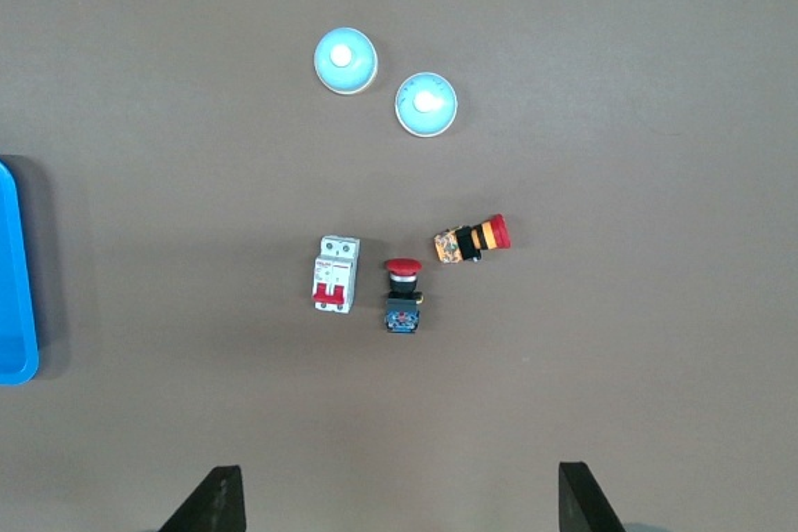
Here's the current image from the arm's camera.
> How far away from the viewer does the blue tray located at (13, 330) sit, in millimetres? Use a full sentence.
From where the picture was taken, the blue tray located at (13, 330) is about 627mm away.
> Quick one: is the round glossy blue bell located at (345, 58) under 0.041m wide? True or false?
false
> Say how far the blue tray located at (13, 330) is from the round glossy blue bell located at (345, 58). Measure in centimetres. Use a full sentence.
The straight-line distance between the blue tray located at (13, 330) and the round glossy blue bell located at (345, 58) is 50.8cm.
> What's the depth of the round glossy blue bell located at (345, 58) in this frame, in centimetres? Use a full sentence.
The z-distance from the camera to the round glossy blue bell located at (345, 58) is 51.3cm.
